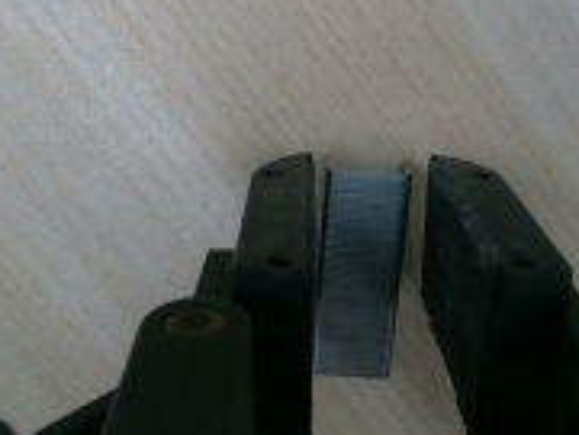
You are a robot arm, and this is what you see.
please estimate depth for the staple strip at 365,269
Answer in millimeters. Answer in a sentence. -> The distance between the lens and the staple strip at 365,269 is 95 mm.
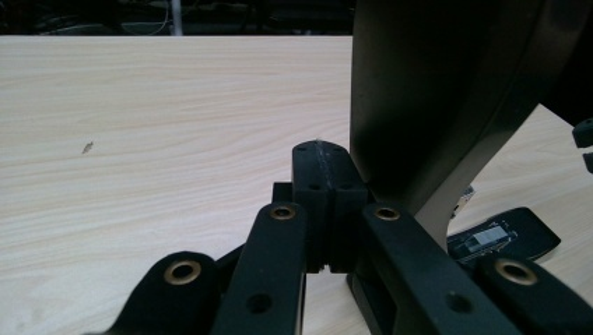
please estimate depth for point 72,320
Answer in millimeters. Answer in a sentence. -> The distance between the lens and point 72,320 is 191 mm.
